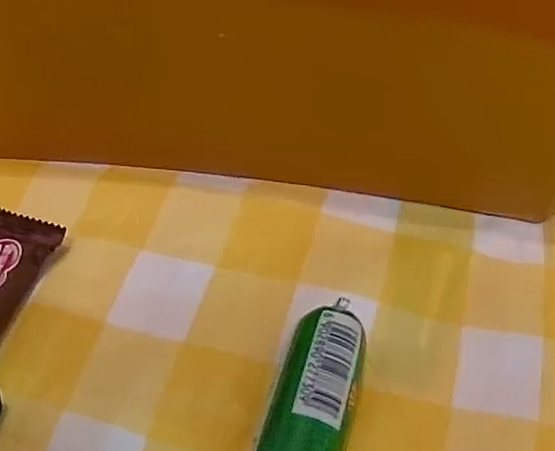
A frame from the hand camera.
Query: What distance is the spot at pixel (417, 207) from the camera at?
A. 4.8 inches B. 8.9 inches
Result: B.
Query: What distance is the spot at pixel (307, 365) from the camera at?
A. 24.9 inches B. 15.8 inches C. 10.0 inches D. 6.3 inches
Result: D.
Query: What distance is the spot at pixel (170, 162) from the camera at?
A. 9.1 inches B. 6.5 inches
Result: A.
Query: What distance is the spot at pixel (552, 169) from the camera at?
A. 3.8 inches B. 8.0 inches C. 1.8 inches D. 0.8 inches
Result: B.
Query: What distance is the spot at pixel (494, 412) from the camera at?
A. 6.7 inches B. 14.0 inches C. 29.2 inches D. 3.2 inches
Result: A.
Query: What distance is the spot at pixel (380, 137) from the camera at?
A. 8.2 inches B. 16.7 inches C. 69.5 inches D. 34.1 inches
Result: A.
